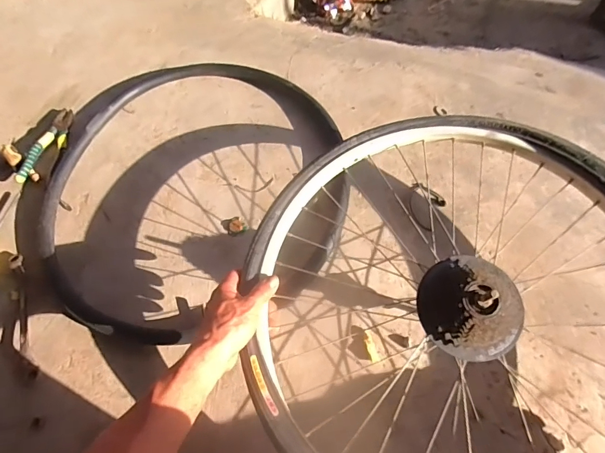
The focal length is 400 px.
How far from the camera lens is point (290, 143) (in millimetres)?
810

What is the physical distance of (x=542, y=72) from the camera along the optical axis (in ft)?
2.963

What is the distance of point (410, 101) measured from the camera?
33.91 inches

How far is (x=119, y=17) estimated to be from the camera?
1065 millimetres

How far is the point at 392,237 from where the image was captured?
68.5 centimetres

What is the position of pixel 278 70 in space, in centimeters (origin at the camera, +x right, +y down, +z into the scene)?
(-5.4, -35.3, 91.2)

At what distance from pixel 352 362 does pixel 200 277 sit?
0.939ft

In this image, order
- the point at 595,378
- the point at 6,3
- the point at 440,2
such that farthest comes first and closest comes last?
the point at 440,2, the point at 6,3, the point at 595,378

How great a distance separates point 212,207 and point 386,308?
361 millimetres

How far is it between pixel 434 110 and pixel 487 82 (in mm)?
154

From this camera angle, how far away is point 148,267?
702mm

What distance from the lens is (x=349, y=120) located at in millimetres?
843

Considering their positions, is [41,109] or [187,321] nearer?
[187,321]

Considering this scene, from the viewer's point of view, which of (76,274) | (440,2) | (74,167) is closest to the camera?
(76,274)

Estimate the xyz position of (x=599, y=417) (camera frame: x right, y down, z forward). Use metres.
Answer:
(0.407, 0.263, 0.551)

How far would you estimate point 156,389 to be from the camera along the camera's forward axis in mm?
396

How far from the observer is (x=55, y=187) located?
77.1 cm

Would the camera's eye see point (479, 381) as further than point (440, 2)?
No

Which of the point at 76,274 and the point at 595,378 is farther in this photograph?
the point at 76,274

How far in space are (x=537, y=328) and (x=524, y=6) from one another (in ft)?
3.909

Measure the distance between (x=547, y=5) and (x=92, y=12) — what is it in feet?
4.568

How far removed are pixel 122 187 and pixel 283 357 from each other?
1.515 ft

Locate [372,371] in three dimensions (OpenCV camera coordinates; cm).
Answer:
(10.2, 21.1, 58.7)
